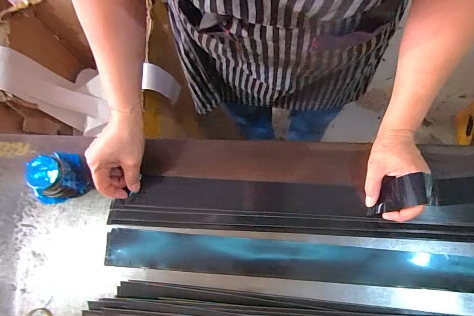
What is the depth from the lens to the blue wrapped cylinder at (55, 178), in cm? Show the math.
Edge pixels: (25, 179), (91, 179)
Real size across the view ≈ 9.9 cm
Apparent size = 91 - 25 = 66 px
Focal length ≈ 300 px
Depth = focal length × real size / apparent size = 300 × 9.9 / 66 = 45.0 cm
